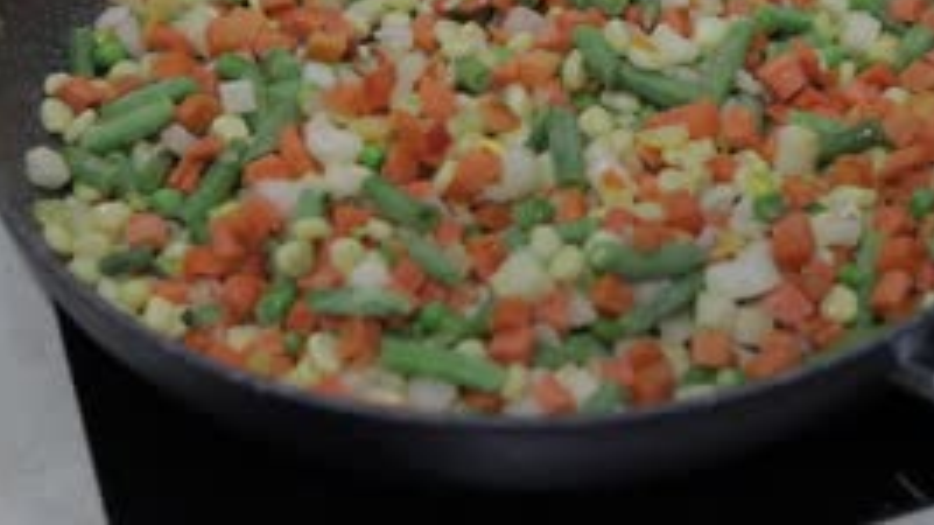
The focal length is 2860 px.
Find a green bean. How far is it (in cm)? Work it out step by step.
Position in the image: (442, 365)
Endpoints: (383, 351), (505, 379)
Size in pixels = √((505 − 383)² + (379 − 351)²) = 125 px
Physical size ≈ 3.0 cm
Distance from the camera = focal length × physical size ÷ size in pixels = 2860 × 3.0 ÷ 125 = 68.6 cm
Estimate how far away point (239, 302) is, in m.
0.71
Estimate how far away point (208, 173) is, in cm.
75.2
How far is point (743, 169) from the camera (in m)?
0.76
